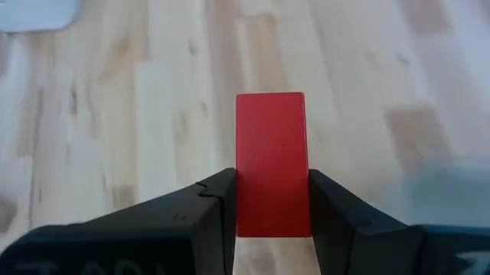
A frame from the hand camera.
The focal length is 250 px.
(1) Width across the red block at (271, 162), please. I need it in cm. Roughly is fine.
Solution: 3
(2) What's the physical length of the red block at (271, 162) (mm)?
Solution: 60
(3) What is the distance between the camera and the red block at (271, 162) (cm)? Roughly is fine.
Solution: 10
